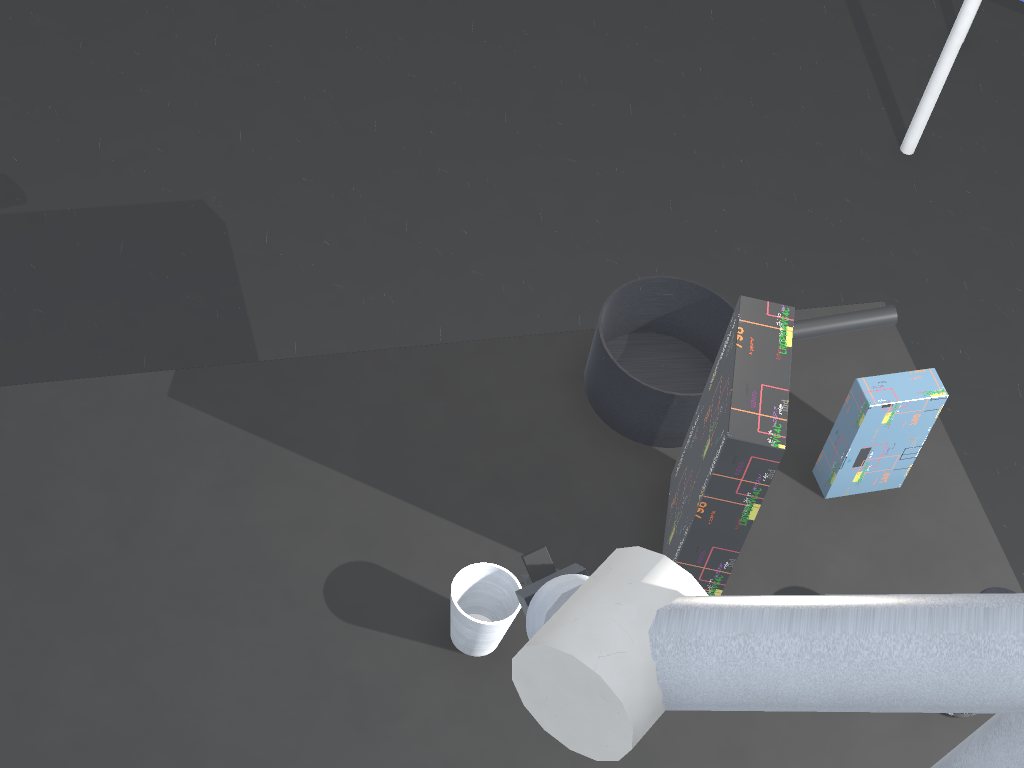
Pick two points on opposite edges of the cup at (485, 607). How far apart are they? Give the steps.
True size: about 9.2 cm
Opposite edges: (484, 655), (487, 563)
Apparent size = sqrt((487 - 484)^2 + (655 - 563)^2) = 92 px
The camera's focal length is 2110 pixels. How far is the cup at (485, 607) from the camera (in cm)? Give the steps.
Distance from the camera = focal length * true size / apparent size = 2110 * 9.2 / 92 = 211.0 cm
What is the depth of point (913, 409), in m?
2.198
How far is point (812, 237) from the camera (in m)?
3.913
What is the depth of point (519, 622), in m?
2.124
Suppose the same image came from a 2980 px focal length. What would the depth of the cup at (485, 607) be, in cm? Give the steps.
Distance from the camera = focal length * true size / apparent size = 2980 * 9.2 / 92 = 298.0 cm
